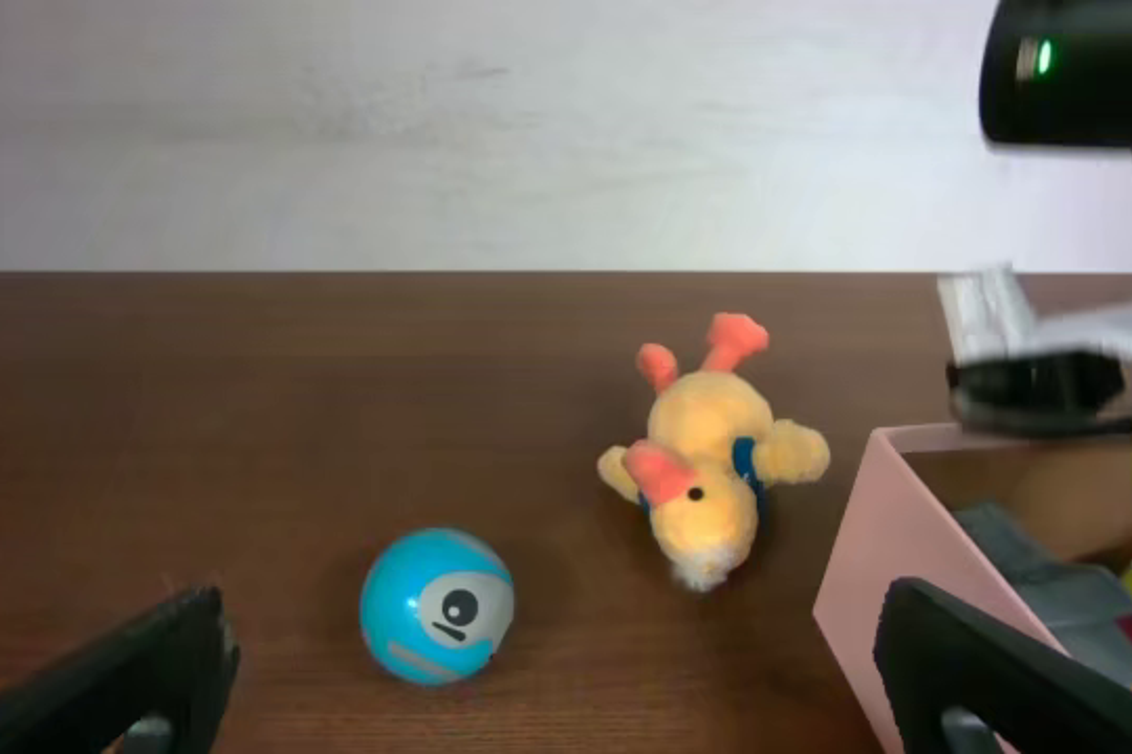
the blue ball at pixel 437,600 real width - 5.5 cm.
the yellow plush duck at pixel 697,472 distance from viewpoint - 31.3 cm.
